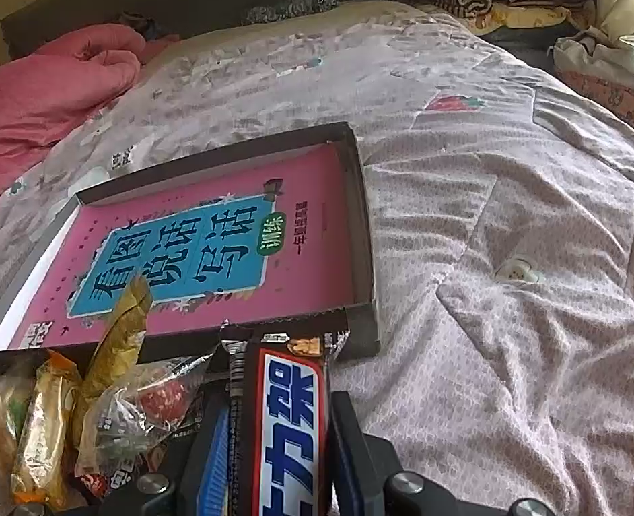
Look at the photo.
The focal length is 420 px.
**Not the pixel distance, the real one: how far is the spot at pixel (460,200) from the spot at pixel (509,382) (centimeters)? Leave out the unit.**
15.1

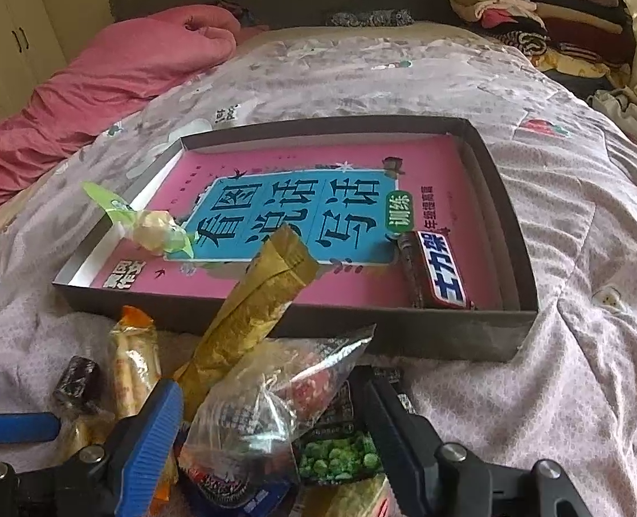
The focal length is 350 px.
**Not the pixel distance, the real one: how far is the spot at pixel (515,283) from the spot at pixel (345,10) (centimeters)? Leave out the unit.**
193.6

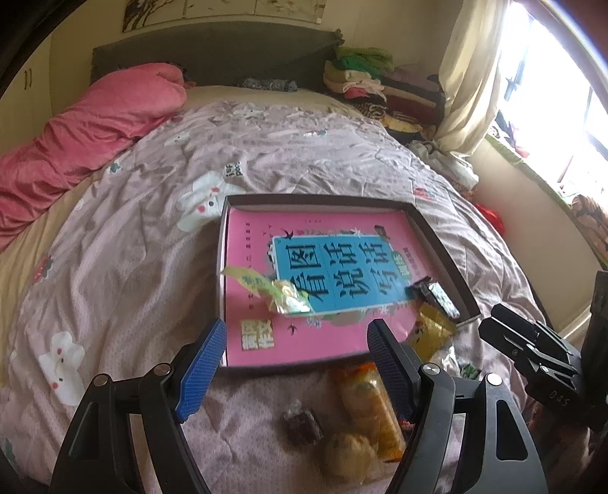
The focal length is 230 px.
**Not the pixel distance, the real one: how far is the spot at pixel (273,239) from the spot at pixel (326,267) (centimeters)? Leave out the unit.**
7.6

